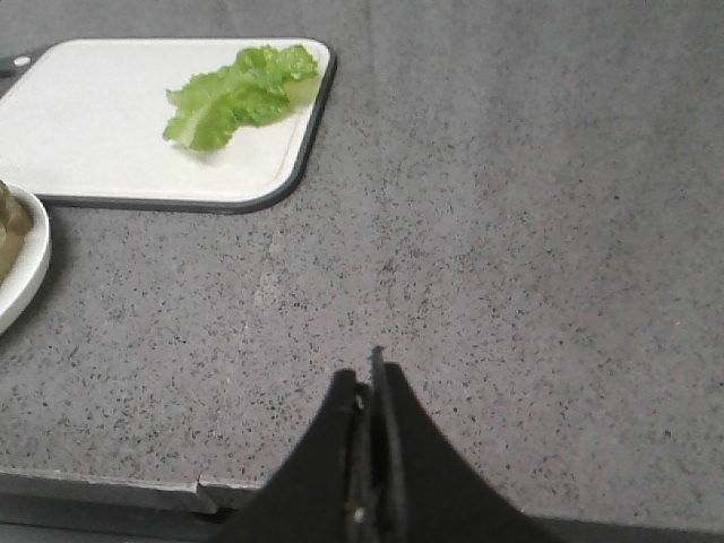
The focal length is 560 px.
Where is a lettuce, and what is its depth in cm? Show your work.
Position in the image: (247, 93)
Opposite edges: (163, 133), (313, 58)
Span in pixels = sqrt((313 - 163)^2 + (133 - 58)^2) = 168 px
True span: about 14.4 cm
Depth = focal length * true span / span in pixels = 560 * 14.4 / 168 = 48.0 cm
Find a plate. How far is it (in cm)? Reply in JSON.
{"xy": [24, 279], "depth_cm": 36.4}
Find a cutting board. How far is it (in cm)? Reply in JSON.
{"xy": [86, 112], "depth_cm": 49.7}
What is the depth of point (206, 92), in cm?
47.5
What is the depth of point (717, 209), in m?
0.373
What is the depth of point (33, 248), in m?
0.388
